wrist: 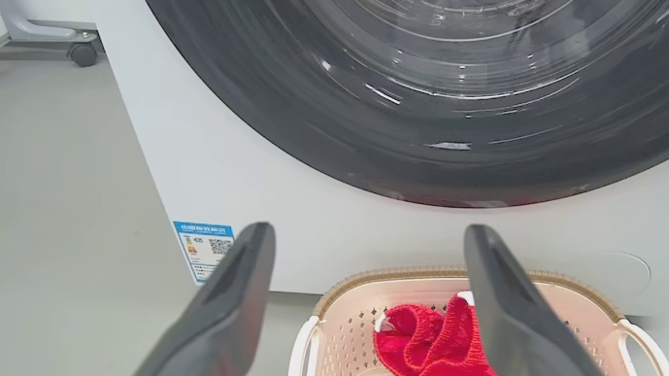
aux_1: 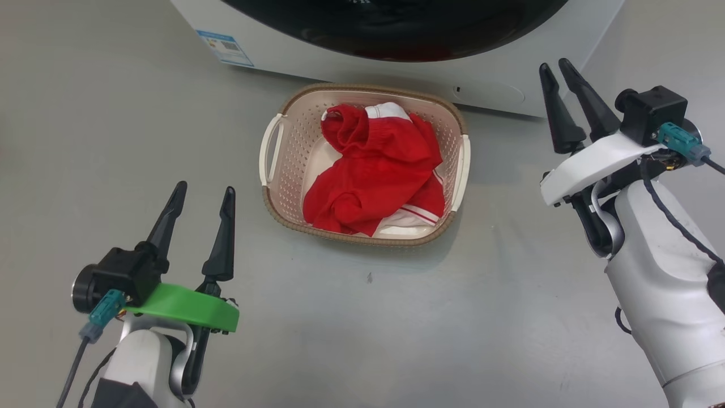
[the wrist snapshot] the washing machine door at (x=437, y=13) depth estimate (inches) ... 14
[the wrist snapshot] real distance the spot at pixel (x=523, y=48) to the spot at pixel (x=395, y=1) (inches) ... 4
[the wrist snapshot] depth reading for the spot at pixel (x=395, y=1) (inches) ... 14
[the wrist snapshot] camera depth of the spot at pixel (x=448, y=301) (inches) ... 17
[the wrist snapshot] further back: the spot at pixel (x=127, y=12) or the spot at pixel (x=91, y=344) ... spot at pixel (x=91, y=344)
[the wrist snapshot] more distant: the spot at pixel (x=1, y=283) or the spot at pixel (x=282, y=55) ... spot at pixel (x=1, y=283)
